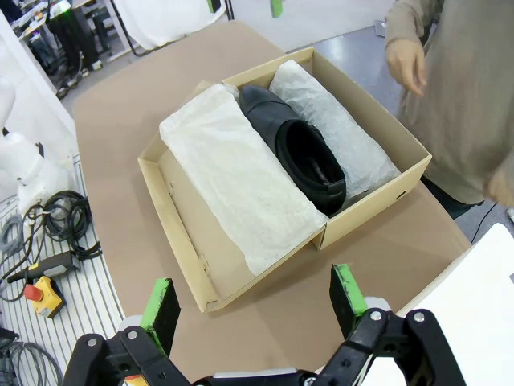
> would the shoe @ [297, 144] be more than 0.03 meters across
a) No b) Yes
b) Yes
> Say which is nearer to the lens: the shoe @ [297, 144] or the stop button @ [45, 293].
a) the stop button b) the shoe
b) the shoe
